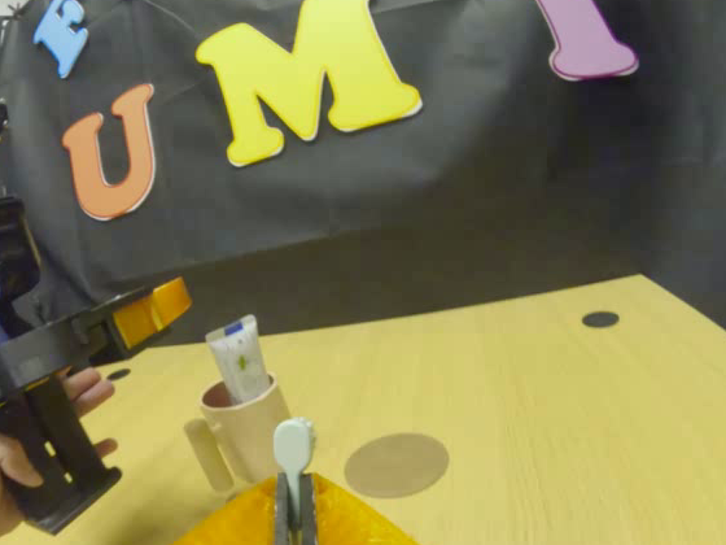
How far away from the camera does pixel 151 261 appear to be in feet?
2.559

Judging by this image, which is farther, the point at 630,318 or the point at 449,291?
the point at 449,291

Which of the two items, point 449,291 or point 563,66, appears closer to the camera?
point 563,66

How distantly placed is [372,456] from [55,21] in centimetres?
145.3

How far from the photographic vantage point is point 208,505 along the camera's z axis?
0.297 m

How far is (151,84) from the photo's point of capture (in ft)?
2.316

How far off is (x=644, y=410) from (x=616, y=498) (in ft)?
0.390

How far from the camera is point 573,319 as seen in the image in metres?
0.520

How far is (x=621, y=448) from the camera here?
0.265 meters

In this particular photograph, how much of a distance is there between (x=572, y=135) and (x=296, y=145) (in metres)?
0.432

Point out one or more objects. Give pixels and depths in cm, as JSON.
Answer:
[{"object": "cup", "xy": [245, 426], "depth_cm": 30.8}, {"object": "toothpaste", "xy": [237, 358], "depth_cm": 31.6}, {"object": "toothbrush", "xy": [294, 447], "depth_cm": 13.6}]

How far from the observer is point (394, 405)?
42.9cm

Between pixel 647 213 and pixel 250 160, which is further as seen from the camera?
pixel 250 160

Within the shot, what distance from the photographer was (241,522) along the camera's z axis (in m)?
0.101

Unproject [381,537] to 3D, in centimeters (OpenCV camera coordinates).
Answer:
(0.9, 8.4, 9.5)

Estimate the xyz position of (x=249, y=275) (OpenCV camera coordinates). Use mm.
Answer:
(-201, 6, 720)

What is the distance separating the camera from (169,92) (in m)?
0.696

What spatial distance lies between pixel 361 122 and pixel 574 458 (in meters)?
0.567
